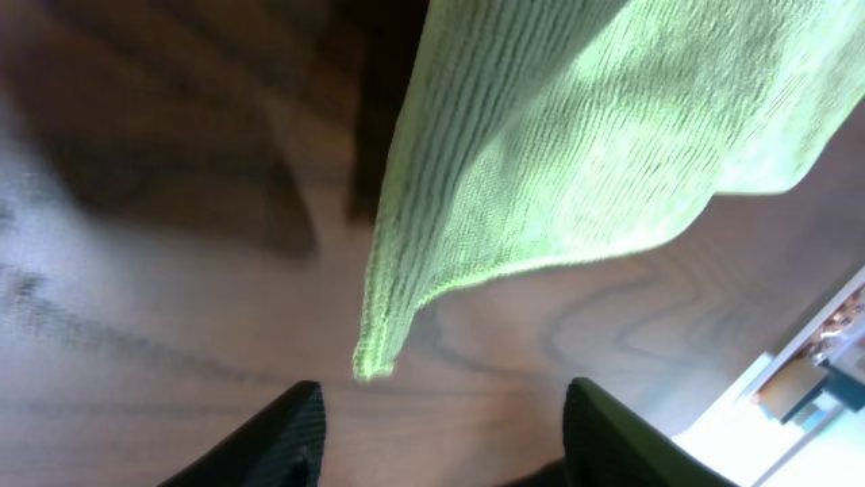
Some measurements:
Query: Fingertips to the cloth @ 599,110, what's the distance? No need to be exact.
Result: 3 in.
